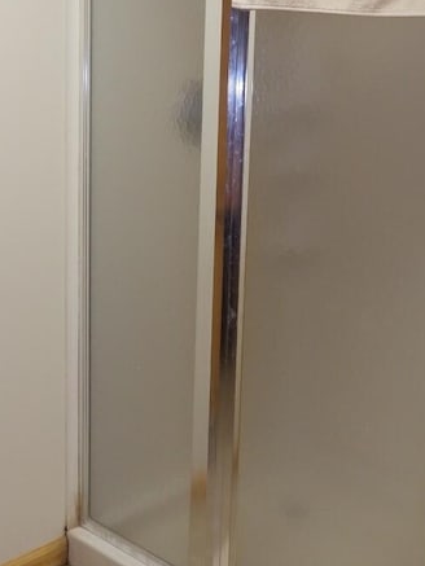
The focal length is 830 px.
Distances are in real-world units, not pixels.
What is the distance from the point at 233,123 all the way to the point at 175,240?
1.04 feet

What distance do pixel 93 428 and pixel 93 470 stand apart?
119 mm

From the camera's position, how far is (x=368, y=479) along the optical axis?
197 cm

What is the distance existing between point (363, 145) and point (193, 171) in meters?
0.37

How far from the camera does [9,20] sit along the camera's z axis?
1858 millimetres

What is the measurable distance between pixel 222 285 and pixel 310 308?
8.1 inches

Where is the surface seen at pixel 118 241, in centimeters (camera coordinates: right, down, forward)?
(-23, -10, 204)

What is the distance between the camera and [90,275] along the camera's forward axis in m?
2.13

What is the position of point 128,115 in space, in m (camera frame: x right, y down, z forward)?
(-0.20, -0.40, 1.95)

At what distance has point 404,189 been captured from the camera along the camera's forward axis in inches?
71.4

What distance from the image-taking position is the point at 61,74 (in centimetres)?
199

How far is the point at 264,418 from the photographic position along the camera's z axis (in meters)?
1.92

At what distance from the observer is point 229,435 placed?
6.26 feet

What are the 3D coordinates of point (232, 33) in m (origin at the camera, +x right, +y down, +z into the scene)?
(0.04, -0.52, 1.70)

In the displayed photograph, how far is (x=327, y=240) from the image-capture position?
183 centimetres

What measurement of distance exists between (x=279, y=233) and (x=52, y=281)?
0.63m

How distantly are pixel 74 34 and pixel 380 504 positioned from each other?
4.37 ft

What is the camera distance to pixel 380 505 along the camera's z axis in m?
1.98
